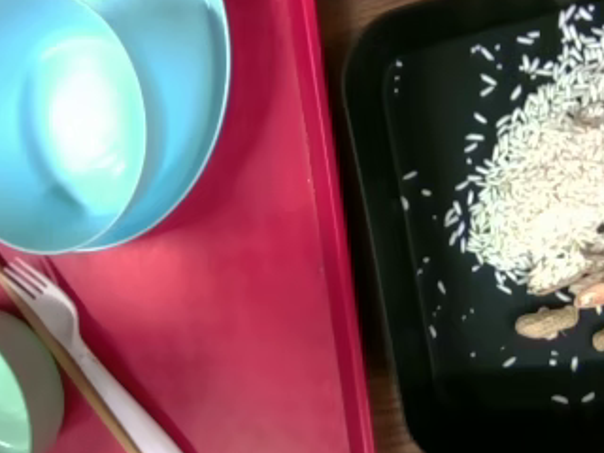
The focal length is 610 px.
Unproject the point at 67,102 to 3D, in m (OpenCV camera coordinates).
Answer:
(-0.124, -0.065, 0.319)

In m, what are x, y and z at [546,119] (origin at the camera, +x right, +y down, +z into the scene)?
(0.099, -0.043, 0.260)

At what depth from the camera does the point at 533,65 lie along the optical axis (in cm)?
26.0

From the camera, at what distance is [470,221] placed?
275 millimetres

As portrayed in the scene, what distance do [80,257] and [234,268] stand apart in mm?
93

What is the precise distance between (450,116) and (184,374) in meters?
0.190

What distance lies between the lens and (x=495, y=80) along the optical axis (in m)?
0.265

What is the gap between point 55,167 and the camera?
0.326 m

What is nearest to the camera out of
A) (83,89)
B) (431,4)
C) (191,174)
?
(431,4)

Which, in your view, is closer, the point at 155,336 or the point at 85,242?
the point at 85,242

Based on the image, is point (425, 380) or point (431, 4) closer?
point (431, 4)

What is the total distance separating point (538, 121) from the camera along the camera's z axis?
10.29 inches

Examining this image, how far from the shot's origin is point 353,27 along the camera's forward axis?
278mm

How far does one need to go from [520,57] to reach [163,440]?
26.0 cm

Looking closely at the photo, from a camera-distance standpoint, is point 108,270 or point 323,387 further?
point 108,270

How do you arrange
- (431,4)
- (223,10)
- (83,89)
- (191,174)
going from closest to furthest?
(431,4) < (223,10) < (191,174) < (83,89)

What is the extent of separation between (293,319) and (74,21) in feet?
0.607

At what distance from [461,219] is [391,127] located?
0.168 feet

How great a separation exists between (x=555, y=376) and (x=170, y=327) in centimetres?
19.1

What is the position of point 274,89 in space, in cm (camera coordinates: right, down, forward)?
(-1.3, -6.4, 29.2)

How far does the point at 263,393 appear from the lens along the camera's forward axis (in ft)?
1.037

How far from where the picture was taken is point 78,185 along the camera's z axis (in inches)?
12.74

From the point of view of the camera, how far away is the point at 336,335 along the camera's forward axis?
0.981 feet
